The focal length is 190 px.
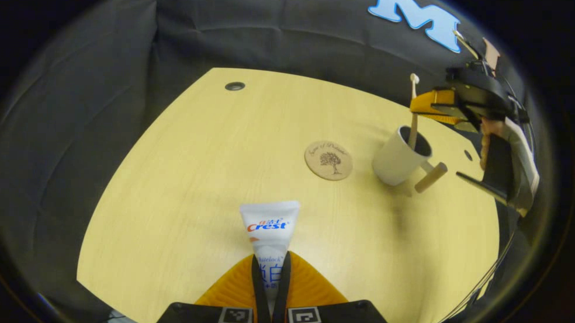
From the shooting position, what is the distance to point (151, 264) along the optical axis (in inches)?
6.34

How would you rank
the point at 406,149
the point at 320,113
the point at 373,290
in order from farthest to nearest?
the point at 320,113
the point at 406,149
the point at 373,290

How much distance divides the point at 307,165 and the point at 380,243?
19.9cm

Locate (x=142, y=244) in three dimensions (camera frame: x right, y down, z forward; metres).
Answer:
(-0.203, 0.130, 0.176)

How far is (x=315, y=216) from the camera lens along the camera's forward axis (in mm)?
264

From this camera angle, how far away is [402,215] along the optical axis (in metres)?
0.29

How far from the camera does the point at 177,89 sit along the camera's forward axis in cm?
80.9

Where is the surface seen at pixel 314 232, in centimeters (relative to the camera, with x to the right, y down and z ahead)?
(4.0, 11.4, 24.7)

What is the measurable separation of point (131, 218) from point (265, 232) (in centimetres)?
23.0

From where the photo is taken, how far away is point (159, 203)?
0.23 metres

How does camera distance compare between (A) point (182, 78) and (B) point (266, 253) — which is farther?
(A) point (182, 78)

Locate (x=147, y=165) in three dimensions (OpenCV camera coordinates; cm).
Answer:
(-24.9, 0.2, 26.3)

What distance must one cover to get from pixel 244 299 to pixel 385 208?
0.995 feet

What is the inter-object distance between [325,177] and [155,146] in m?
0.33

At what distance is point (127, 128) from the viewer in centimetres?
61.5

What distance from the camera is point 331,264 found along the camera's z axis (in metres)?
0.22

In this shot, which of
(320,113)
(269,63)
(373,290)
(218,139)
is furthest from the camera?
(269,63)

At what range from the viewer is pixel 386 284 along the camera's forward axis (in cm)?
19.8

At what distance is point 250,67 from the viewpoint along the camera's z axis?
735mm

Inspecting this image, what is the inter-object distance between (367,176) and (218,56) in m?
0.83

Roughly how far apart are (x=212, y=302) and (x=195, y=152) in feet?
0.95

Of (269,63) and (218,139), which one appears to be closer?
(218,139)

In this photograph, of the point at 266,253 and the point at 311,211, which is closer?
the point at 266,253
